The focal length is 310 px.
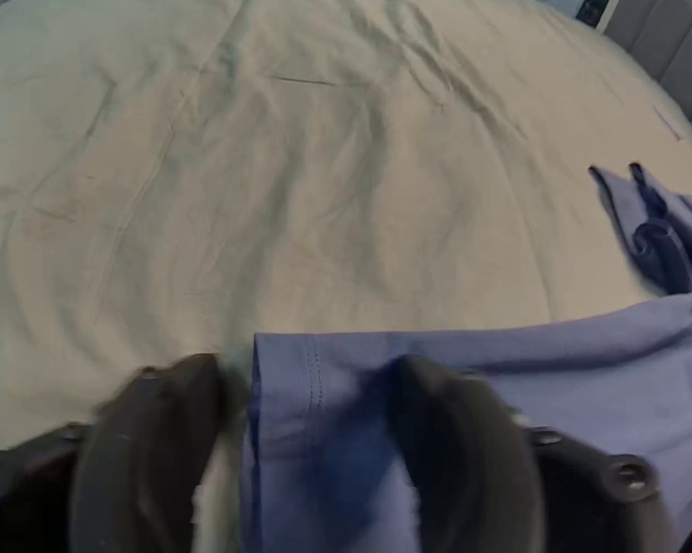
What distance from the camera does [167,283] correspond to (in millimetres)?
117

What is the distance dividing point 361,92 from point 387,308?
0.147 metres

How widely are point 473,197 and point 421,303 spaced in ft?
0.240

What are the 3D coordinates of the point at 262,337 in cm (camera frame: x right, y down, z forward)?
(-2.9, 2.2, 10.9)

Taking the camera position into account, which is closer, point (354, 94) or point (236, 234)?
point (236, 234)

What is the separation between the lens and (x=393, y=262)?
0.139 m

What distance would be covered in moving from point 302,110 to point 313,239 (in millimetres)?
89

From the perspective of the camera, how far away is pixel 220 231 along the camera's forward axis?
0.425 feet

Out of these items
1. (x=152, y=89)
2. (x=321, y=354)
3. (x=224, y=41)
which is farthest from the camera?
(x=224, y=41)

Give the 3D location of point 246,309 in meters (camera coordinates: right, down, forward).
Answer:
(-0.038, 0.013, 0.119)

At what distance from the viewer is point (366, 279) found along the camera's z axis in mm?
133

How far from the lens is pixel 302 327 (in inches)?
4.73

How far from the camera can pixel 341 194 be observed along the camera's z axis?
148mm

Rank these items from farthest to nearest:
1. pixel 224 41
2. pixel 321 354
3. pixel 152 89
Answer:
pixel 224 41 → pixel 152 89 → pixel 321 354

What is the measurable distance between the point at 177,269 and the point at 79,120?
0.145 m

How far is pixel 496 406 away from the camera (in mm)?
76

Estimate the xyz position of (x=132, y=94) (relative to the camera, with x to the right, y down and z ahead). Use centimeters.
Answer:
(-14.4, -11.9, 15.4)

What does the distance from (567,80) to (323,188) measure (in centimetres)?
39.2

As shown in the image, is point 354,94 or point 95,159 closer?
point 95,159

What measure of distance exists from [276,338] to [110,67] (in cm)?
25.3

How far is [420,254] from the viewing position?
143 millimetres

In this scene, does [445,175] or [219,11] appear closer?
[445,175]

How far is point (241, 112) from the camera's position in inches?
6.29
